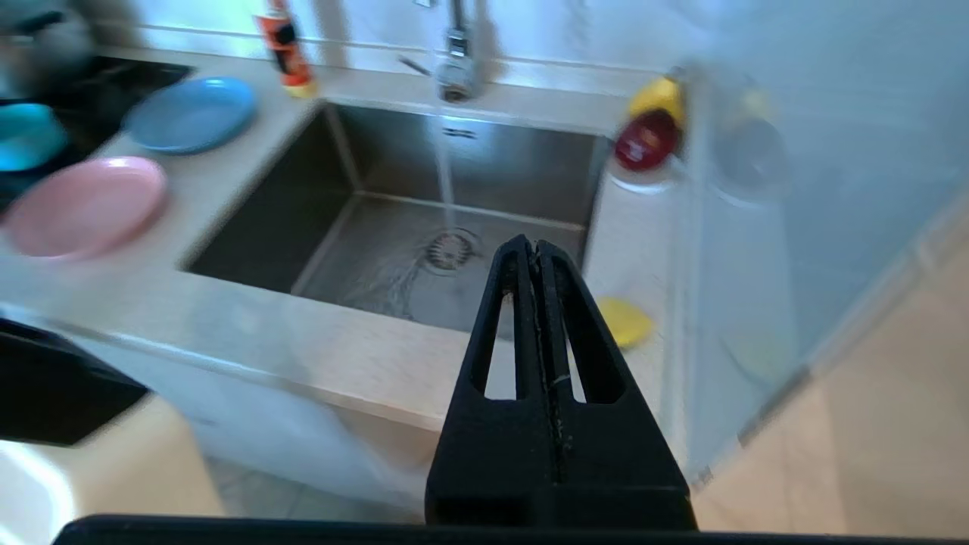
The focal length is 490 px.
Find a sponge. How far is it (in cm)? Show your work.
Location: (624, 322)
Edges: (617, 298), (641, 345)
Size in pixels = √((641 − 617)² + (345 − 298)²) = 53 px
Real size ≈ 6.1 cm
Depth = focal length × real size / size in pixels = 490 × 6.1 / 53 = 56.4 cm
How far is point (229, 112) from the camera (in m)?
0.824
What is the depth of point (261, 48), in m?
0.955
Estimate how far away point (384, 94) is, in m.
0.858
